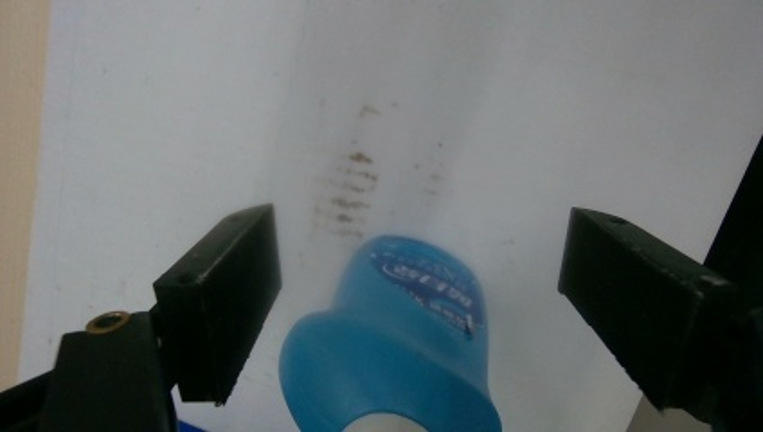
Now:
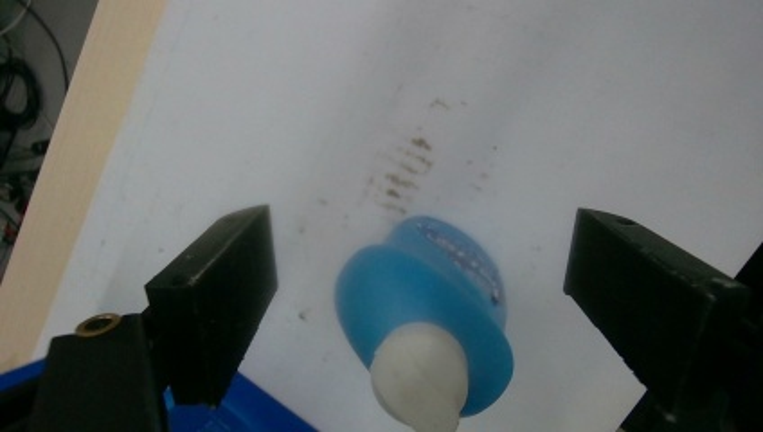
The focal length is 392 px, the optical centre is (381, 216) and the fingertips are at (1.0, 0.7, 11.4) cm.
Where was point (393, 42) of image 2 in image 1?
[302, 53]
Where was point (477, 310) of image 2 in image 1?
[444, 372]
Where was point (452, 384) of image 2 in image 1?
out of view
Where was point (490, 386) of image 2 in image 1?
out of view
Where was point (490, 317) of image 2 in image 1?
[463, 376]
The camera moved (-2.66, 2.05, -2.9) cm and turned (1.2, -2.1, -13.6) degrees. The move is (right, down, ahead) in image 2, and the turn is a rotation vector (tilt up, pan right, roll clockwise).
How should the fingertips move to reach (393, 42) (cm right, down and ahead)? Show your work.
In image 1: (302, 53)
Lens distortion: small
Without the rotation = (302, 53) rotated by (-1.2, 2.1, 13.6) degrees = (356, 51)
Shift in x = 356 − 393 = -37 px
Pixels from centre = 356 − 381 = -25 px
Depth = (focal length × move right − pixels from centre × move ahead) ÷ shift = (392 × (-2.66) − (-25) × (-2.9)) ÷ (-37) = (-1042.72 − 72.5) ÷ (-37) = -1115.22 ÷ (-37) = 30.1 cm
Right of the camera = (x − centre x) × depth ÷ focal length = (393 − 381) × 30.1 ÷ 392 = 0.9 cm
Down from the camera = (y − centre y) × depth ÷ focal length = (42 − 216) × 30.1 ÷ 392 = -13.4 cm
Offset = (right, down, depth) − fingertips = (0.9, -13.4, 30.1) − (1.0, 0.7, 11.4) = (-0.1, -14.1, 18.7) cm
If I closed now, would that point be between the fingertips? no
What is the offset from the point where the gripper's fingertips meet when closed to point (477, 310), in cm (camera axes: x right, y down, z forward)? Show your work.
In image 1: (444, 372)
Lens distortion: small
Without the rotation = (444, 372) rotated by (-1.2, 2.1, 13.6) degrees = (419, 395)
Shift in y = 395 − 310 = 85 px
Pixels from centre = 395 − 216 = 179 px
Depth = (focal length × move down − pixels from centre × move ahead) ÷ shift = (392 × 2.05 − 179 × (-2.9)) ÷ 85 = (803.6 − (-519.1)) ÷ 85 = 1322.7 ÷ 85 = 15.6 cm
Right of the camera = (x − centre x) × depth ÷ focal length = (477 − 381) × 15.6 ÷ 392 = 3.8 cm
Down from the camera = (y − centre y) × depth ÷ focal length = (310 − 216) × 15.6 ÷ 392 = 3.7 cm
Offset = (right, down, depth) − fingertips = (3.8, 3.7, 15.6) − (1.0, 0.7, 11.4) = (2.8, 3.0, 4.2) cm
If I closed now, would that point be between the fingertips? no
